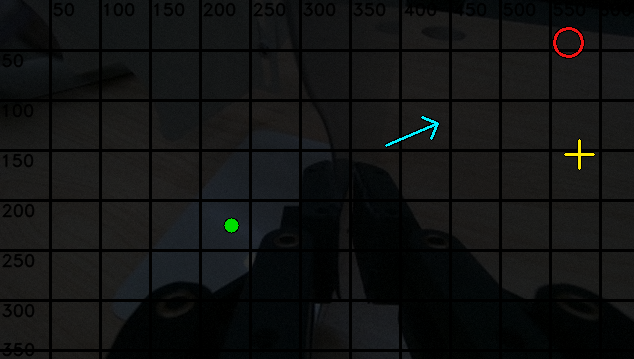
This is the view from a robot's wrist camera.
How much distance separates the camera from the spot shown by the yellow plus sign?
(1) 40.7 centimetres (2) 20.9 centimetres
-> 2
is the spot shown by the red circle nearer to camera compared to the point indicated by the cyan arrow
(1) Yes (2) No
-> 2
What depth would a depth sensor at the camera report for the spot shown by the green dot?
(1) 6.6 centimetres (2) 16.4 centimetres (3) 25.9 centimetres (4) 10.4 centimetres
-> 2
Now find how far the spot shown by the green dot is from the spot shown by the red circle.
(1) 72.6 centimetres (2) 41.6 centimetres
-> 2
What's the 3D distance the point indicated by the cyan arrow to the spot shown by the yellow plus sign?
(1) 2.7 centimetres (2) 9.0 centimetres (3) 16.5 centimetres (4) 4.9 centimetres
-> 2
